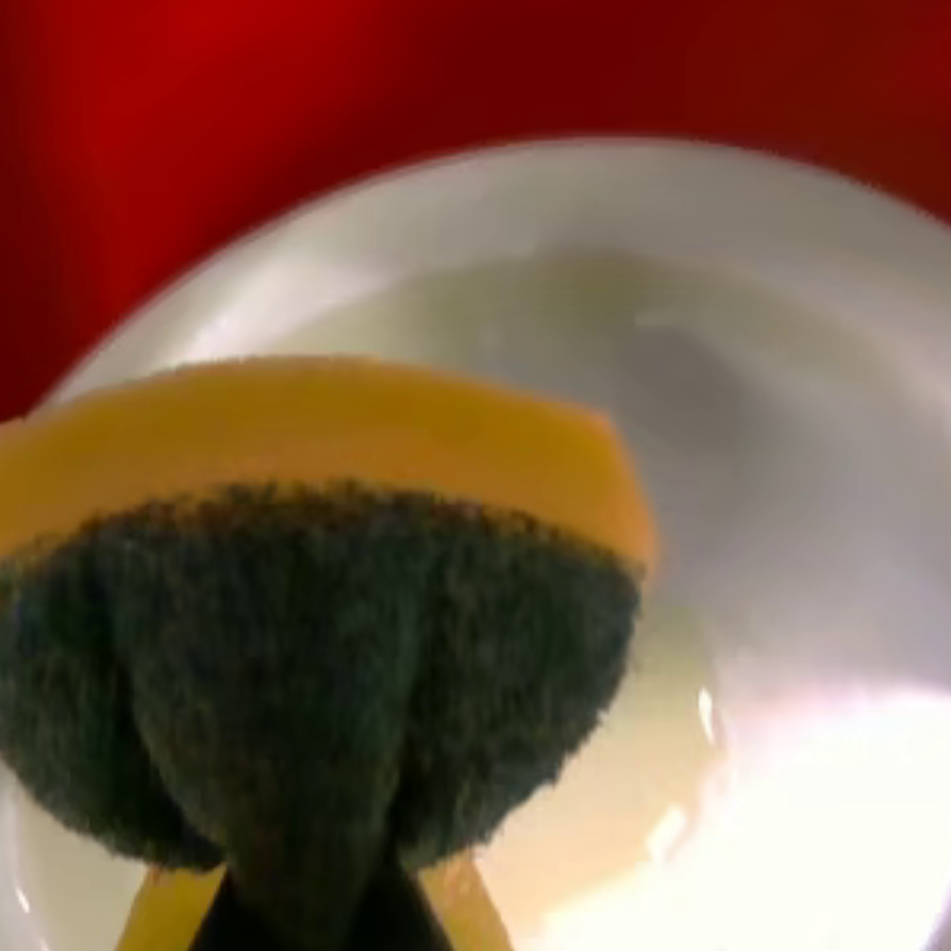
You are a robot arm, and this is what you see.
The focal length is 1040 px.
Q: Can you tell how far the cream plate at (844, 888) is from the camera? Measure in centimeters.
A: 17.3 centimeters.
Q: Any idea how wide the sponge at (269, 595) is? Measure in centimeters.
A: That'd be about 5.2 centimeters.
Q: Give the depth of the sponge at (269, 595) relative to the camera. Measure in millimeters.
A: Roughly 74 millimeters.
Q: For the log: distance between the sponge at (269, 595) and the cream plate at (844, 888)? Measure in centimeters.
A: 14.6 centimeters or so.
